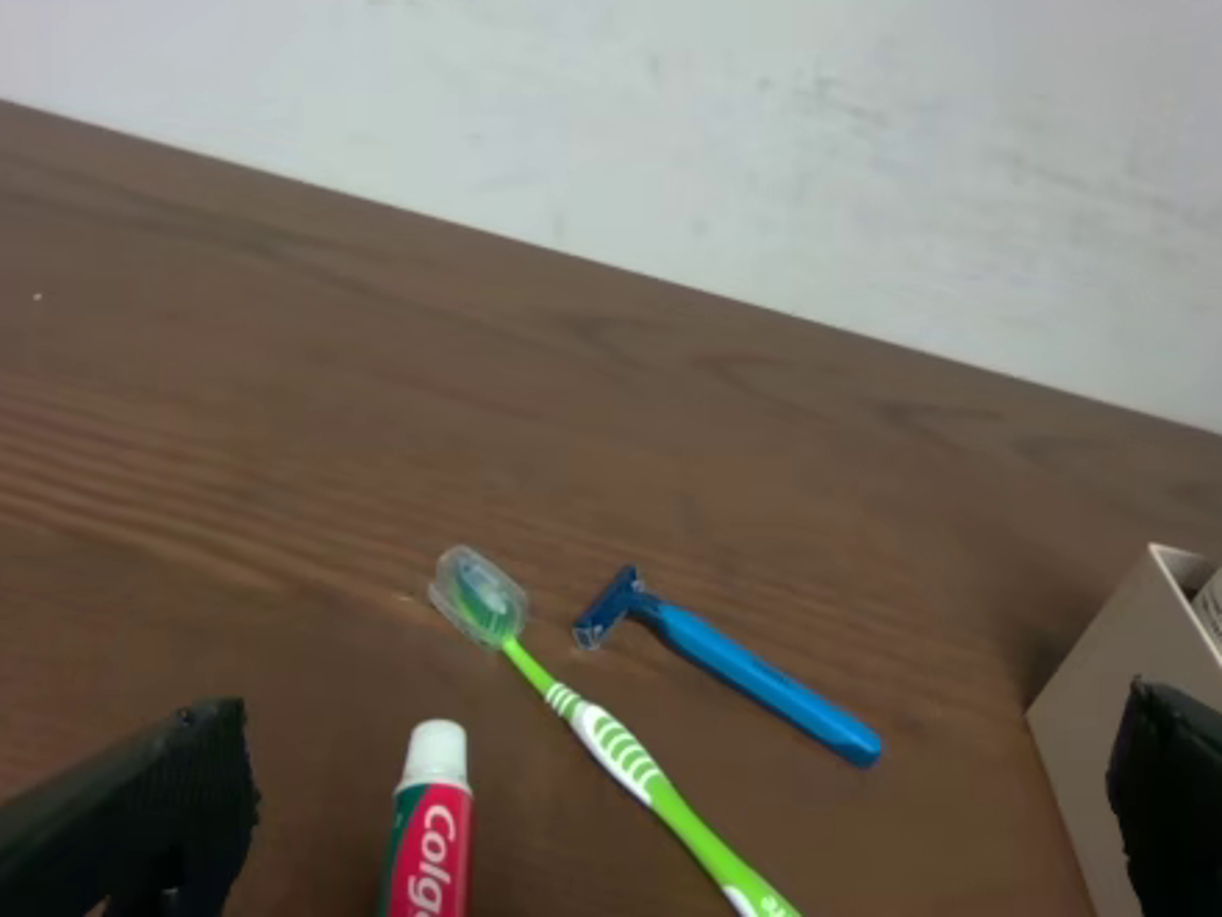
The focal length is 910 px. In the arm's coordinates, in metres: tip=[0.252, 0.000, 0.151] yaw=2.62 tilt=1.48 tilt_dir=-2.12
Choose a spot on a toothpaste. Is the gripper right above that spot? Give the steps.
Toothpaste: at (431, 835)
Going straight down, the gripper lands: below the image
Error right in the image ≈ -0.018 m
Error up in the image ≈ 0.076 m
Image right, in the arm's axes = (cos(yaw), sin(yaw)) = (cos(2.62), sin(2.62)) = (-0.867, 0.498)
Image up, in the arm's axes = (-sin(yaw), cos(yaw)) = (-0.498, -0.867)
Move = error right · image right + error up · image up = -0.018 · (-0.867, 0.498) + 0.076 · (-0.498, -0.867) = (-0.022, -0.075) m
New position = tip + move = (0.252, 0.000) + (-0.022, -0.075) = (0.230, -0.075) m
Length of the move = √((-0.022)² + (-0.075)²) = 0.078 m
Lined up (within 0.02 m)? 0.078 ≥ 0.02, so no
